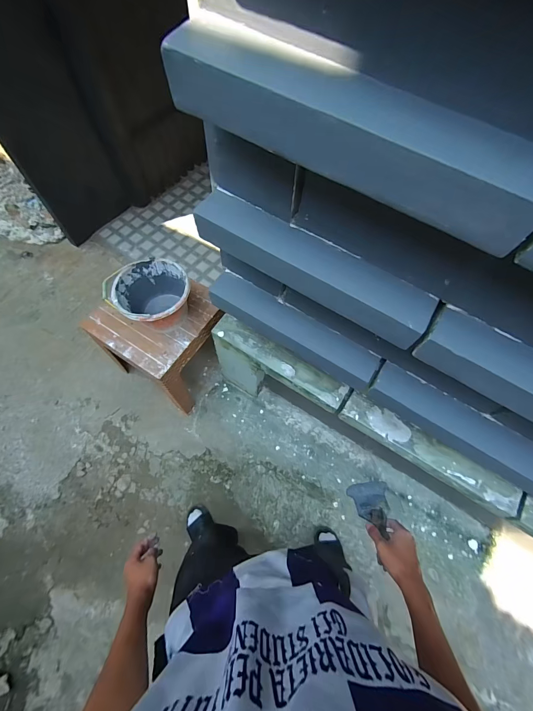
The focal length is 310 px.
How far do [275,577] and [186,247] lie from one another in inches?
78.47

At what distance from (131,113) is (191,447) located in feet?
6.37

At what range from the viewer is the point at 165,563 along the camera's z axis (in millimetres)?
1317

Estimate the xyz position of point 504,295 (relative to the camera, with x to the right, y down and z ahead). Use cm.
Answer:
(52.7, -13.4, 69.0)

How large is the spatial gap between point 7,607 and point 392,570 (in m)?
1.56

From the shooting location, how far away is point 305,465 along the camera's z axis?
1.51 m

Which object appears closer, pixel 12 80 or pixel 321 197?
pixel 321 197

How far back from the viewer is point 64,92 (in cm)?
167.4

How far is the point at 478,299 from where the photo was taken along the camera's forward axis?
758 millimetres

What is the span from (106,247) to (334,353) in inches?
73.43

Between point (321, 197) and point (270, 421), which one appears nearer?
point (321, 197)

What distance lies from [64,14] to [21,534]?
94.89 inches

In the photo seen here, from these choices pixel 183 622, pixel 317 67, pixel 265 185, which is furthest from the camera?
pixel 265 185

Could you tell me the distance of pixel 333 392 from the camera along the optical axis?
111.0 centimetres

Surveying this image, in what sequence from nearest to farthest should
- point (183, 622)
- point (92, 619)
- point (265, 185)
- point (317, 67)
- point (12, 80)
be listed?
point (317, 67)
point (183, 622)
point (265, 185)
point (92, 619)
point (12, 80)

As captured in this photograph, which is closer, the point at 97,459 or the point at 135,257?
the point at 97,459

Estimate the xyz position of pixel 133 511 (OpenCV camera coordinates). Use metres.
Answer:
(-0.609, 0.712, 1.427)

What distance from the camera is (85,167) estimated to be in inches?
77.62

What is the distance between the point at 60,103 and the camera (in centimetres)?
168.7

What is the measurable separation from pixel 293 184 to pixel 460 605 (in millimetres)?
1754

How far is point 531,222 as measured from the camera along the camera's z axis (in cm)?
33.4

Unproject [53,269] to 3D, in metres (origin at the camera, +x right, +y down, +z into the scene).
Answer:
(-1.374, -0.555, 2.010)

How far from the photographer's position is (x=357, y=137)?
1.237ft
